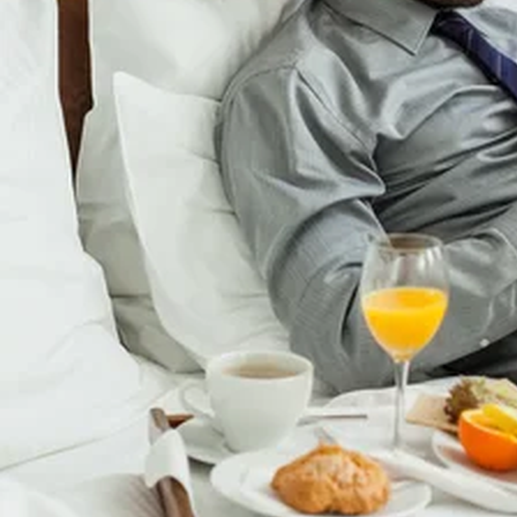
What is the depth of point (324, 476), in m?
1.507
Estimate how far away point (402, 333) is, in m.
1.634
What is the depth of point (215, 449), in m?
1.661
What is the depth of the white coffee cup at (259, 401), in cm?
162.2
